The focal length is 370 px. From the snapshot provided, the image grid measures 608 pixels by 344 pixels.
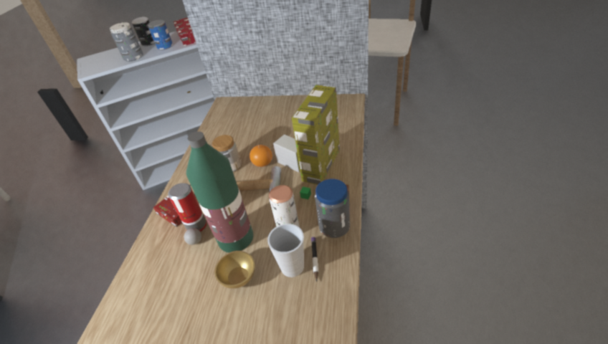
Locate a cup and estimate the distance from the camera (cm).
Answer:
[287,242], 79.4 cm

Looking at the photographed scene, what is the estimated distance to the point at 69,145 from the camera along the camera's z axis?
237.2 centimetres

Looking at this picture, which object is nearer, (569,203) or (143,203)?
(569,203)

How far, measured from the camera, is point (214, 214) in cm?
76.1

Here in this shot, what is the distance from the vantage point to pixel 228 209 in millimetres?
761

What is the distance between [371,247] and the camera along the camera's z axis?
155.3cm

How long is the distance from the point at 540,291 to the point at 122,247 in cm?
175.2

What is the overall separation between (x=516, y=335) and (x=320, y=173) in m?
0.915

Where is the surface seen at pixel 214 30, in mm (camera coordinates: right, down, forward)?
(-294, -467, 1205)

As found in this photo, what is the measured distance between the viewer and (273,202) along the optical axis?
783 millimetres

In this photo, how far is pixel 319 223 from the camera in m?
0.847

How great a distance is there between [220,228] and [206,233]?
13.4 centimetres

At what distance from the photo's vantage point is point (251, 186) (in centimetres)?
98.3

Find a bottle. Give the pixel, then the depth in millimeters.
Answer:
(218, 195), 725 millimeters

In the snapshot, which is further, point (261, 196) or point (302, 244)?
point (261, 196)

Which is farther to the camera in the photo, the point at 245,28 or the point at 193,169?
the point at 245,28

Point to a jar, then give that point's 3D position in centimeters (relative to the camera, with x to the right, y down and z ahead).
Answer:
(228, 150), at (-20.9, -6.0, 101.0)

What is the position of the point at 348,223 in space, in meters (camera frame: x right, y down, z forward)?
(0.101, 0.117, 0.837)

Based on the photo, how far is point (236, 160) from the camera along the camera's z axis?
1.045 m

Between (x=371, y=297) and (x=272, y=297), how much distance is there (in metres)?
0.739

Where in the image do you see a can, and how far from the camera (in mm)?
(187,206), 841 mm
